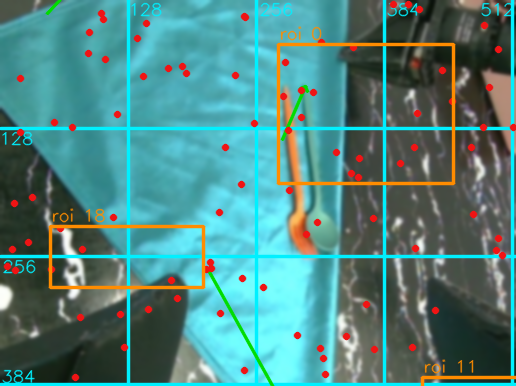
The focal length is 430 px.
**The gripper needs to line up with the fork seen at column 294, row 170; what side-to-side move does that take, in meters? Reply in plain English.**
The side-to-side move that centers the gripper on the fork seen at column 294, row 170 is 0.020 m to the left.

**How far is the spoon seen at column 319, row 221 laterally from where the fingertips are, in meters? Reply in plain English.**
To line the gripper up with the spoon seen at column 319, row 221, it needs to move 0.006 m to the right.

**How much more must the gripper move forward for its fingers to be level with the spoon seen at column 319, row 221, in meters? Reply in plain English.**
The axial distance from the jaws to the spoon seen at column 319, row 221 is 0.213 m.

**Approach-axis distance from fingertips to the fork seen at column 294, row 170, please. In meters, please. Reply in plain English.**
In the pointing direction, the distance still to close between the jaws and the fork seen at column 294, row 170 is 0.246 m.

